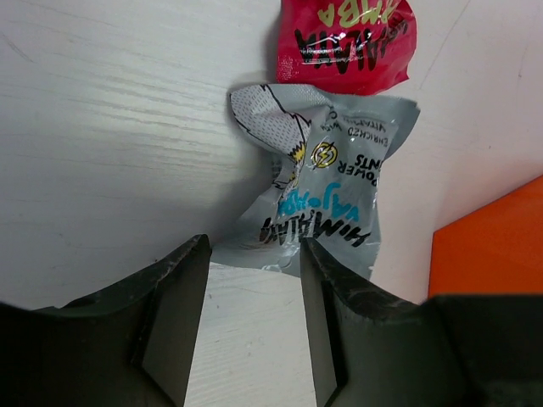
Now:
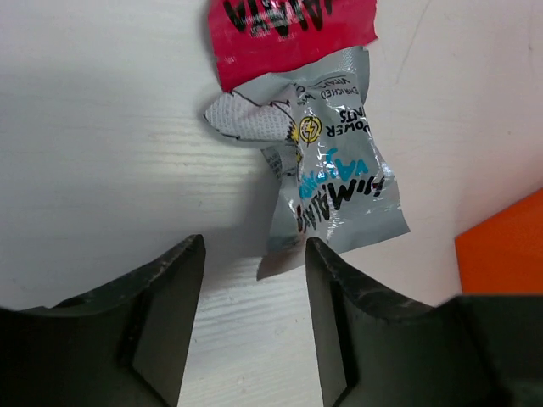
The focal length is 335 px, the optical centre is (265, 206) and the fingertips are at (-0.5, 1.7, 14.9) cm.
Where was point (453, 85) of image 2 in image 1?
[460, 98]
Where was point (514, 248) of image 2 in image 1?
[483, 247]
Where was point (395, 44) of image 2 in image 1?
[426, 53]
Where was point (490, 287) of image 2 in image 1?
[455, 279]
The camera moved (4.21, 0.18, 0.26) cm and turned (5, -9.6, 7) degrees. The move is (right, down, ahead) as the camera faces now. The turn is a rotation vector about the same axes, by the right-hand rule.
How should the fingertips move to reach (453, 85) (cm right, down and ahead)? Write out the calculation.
Match in image 1: (460, 98)
Lens distortion: small
With the camera's turn undone = (460, 98) rotated by (-5, 9.6, -7) degrees = (522, 90)
Shift in x = 522 - 453 = 69 px
Pixels from centre = 522 - 265 = 257 px
Depth = (focal length · move right - pixels from centre · move ahead) / shift = (335 · 4.21 - 257 · 0.26) / 69 = (1410.35 - 66.82) / 69 = 1343.53 / 69 = 19.5 cm
Right of the camera ≈ 11.2 cm
Down from the camera ≈ -7.2 cm
From the fingertips = (right, down, depth) - fingertips = (11.2, -7.2, 19.5) - (-0.5, 1.7, 14.9) = (11.7, -8.9, 4.6) cm
Between the fingers? no
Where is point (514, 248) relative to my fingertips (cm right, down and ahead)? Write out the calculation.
Match in image 1: (483, 247)
Lens distortion: small
With the camera's turn undone = (483, 247) rotated by (-5, 9.6, -7) degrees = (583, 250)
Shift in x = 583 - 514 = 69 px
Pixels from centre = 583 - 265 = 318 px
Depth = (focal length · move right - pixels from centre · move ahead) / shift = (335 · 4.21 - 318 · 0.26) / 69 = (1410.35 - 82.68) / 69 = 1327.67 / 69 = 19.2 cm
Right of the camera ≈ 14.5 cm
Down from the camera ≈ 2.4 cm
From the fingertips = (right, down, depth) - fingertips = (14.5, 2.4, 19.2) - (-0.5, 1.7, 14.9) = (15.0, 0.7, 4.3) cm
Between the fingers? no
